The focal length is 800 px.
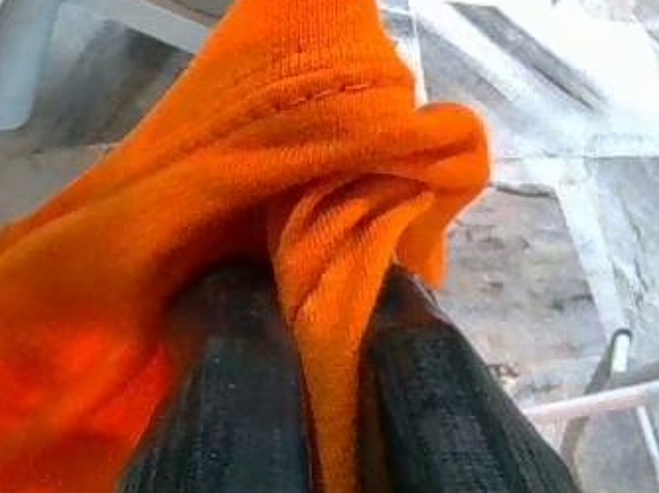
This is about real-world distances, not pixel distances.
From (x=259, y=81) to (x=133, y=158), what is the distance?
24 millimetres

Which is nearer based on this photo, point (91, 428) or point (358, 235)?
point (358, 235)

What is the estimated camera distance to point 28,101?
913mm

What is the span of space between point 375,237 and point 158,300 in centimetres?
2.7

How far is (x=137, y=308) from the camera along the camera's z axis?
0.293ft

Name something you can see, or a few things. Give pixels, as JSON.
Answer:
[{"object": "orange cloth", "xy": [113, 450]}]

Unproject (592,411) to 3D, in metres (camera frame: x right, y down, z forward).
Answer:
(0.290, 0.183, 0.918)

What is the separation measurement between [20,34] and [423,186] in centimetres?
82.4

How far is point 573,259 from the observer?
4.340ft

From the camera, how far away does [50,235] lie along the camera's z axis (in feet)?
0.310

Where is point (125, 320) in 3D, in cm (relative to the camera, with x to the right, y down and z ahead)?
(-2.4, 0.9, 9.1)

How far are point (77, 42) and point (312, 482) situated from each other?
1044mm

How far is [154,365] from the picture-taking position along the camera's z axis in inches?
3.71

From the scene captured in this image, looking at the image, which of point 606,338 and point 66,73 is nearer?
point 66,73

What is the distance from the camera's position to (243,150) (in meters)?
0.079

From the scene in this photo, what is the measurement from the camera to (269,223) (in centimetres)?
8.0

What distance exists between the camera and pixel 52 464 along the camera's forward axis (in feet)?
0.330

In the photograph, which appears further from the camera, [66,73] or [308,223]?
[66,73]
